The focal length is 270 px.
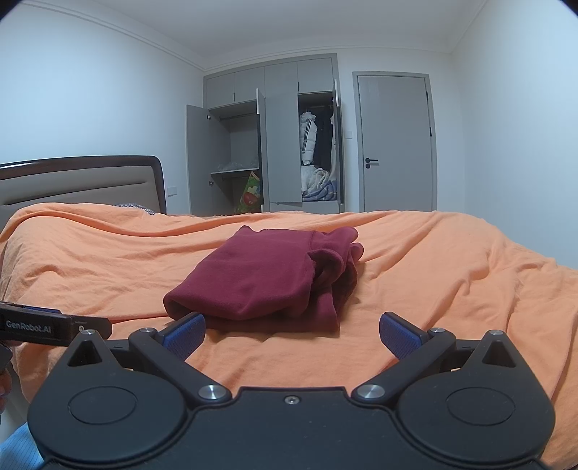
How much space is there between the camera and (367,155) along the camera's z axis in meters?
2.70

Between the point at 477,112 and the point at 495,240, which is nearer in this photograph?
the point at 495,240

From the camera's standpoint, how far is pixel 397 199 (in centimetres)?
274.9

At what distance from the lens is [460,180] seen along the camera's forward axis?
250.4 cm

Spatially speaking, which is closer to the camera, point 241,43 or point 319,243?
point 319,243

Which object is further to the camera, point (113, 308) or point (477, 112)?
point (477, 112)

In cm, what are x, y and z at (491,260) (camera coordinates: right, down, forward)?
(37.4, 1.9, 41.0)

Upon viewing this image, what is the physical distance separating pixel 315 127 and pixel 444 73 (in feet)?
5.54

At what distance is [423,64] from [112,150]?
3222 millimetres

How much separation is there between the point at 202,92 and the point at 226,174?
1166 millimetres

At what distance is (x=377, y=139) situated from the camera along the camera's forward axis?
8.606ft

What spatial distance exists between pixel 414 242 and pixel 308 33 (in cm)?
291.2

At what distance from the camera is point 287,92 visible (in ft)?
8.73

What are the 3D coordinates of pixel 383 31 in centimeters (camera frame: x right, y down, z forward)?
(97.4, -236.1, 209.3)

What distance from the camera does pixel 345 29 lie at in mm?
2136

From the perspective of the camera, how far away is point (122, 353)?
0.235ft

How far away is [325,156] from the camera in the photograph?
9.420 feet

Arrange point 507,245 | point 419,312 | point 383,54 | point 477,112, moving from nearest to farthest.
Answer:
point 419,312
point 507,245
point 477,112
point 383,54

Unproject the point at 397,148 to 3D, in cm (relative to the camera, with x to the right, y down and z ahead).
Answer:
(111.6, -108.9, 259.8)

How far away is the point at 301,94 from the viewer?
2628 millimetres

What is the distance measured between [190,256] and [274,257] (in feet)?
0.83

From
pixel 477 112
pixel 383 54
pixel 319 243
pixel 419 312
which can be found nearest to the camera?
pixel 419 312

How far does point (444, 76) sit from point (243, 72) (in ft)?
7.67
